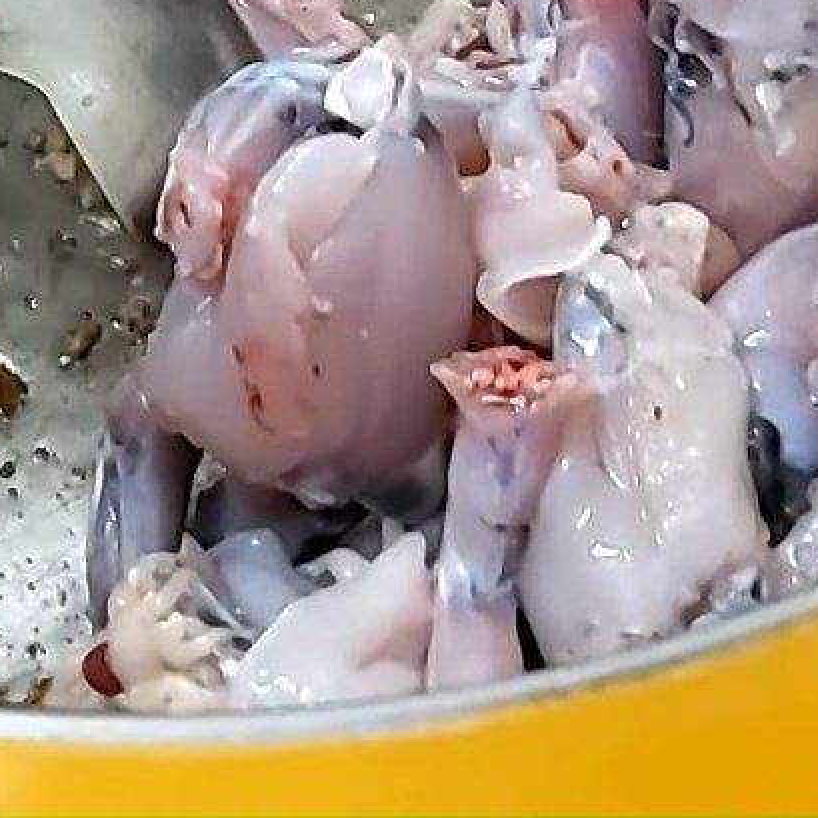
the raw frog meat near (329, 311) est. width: 49 mm
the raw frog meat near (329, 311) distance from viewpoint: 645 mm
